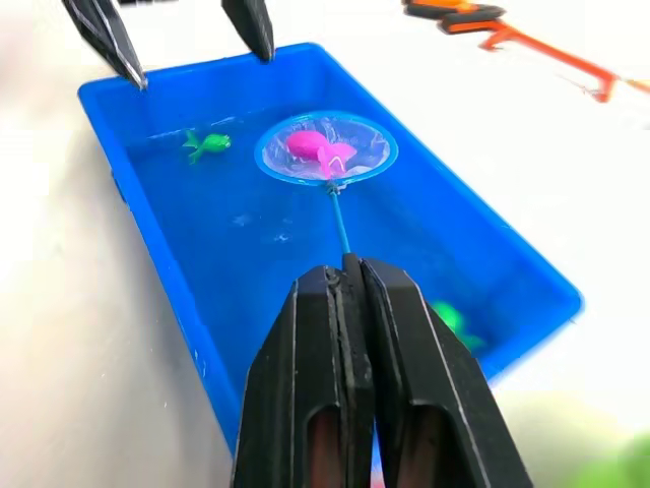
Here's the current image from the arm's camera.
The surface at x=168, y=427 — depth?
approximately 20.7 centimetres
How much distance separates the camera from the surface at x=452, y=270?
approximately 25.9 centimetres
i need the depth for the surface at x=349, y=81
approximately 31.4 centimetres
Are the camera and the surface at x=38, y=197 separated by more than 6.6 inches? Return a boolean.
true
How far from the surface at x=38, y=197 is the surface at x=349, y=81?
approximately 25.1 centimetres
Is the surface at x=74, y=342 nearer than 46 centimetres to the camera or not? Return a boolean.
true
